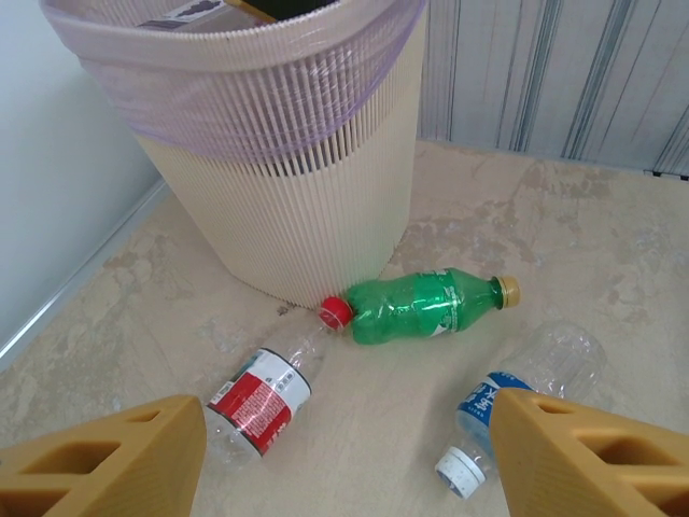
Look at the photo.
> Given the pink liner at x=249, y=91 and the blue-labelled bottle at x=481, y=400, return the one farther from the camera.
The blue-labelled bottle
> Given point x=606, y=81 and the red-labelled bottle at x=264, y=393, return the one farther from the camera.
Point x=606, y=81
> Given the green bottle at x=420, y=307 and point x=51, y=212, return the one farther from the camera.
Point x=51, y=212
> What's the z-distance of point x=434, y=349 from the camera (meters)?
0.408 meters
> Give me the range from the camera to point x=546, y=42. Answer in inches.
20.3 inches
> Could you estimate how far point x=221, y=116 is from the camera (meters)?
0.260 meters
